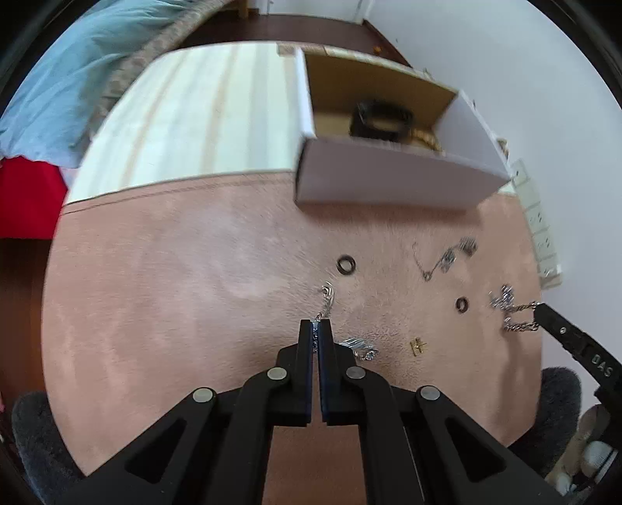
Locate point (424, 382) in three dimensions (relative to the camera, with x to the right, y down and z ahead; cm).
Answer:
(8.8, 9.4, 15.6)

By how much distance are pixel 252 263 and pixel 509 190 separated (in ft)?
1.162

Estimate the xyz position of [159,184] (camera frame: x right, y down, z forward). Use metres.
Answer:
(-0.128, -0.066, 0.163)

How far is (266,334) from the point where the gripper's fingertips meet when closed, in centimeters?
3.7

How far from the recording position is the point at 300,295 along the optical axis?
16.0 centimetres

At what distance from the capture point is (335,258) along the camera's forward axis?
6.72 inches

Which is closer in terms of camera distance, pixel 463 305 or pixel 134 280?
pixel 134 280

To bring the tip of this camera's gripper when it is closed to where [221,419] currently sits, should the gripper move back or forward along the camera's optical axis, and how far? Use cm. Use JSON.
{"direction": "back", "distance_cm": 7.5}

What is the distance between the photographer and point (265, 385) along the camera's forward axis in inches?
2.55

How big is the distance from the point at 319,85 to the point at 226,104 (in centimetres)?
9.9

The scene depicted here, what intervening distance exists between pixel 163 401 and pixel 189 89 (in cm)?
31.6

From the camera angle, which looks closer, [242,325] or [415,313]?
[242,325]

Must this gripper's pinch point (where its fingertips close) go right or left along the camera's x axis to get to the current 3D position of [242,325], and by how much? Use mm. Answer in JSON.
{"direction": "left", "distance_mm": 45}

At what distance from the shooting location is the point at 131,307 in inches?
5.31

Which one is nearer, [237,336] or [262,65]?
[237,336]

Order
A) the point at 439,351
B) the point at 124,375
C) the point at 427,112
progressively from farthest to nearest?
the point at 427,112 → the point at 439,351 → the point at 124,375

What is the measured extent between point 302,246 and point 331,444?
5.76 inches

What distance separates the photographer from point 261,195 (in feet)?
0.574

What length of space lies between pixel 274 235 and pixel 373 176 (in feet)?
0.265

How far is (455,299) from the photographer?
179 mm

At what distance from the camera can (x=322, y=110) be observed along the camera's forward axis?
20.9 centimetres

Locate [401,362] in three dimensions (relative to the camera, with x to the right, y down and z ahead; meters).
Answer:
(0.066, 0.074, 0.157)

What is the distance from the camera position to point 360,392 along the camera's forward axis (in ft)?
0.211

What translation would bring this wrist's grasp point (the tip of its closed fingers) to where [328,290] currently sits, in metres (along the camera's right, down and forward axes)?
(0.011, -0.016, 0.033)

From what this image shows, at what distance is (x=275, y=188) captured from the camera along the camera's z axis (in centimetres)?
17.8

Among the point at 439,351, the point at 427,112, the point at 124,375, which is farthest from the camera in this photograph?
the point at 427,112

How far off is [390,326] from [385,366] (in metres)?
0.030
